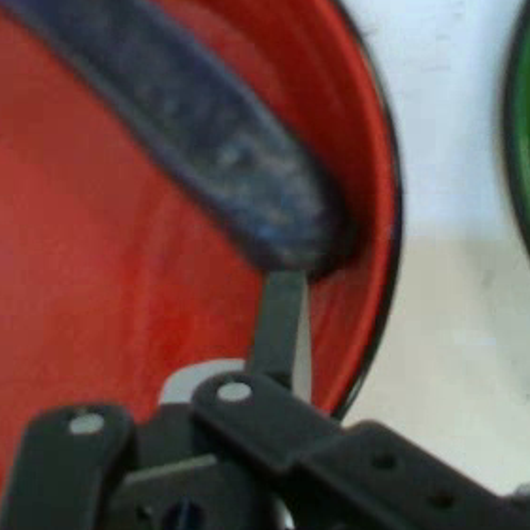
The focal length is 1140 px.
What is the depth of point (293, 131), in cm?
37.0
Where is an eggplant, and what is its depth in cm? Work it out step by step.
Pixel: (149, 95)
Edge pixels: (97, 95), (171, 16)
Size in pixels = √((171 - 97)² + (95 - 16)²) = 108 px
True size ≈ 3.5 cm
Distance from the camera = focal length · true size / size in pixels = 1140 · 3.5 / 108 = 36.9 cm
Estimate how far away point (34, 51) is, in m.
0.423
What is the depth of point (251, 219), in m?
0.357
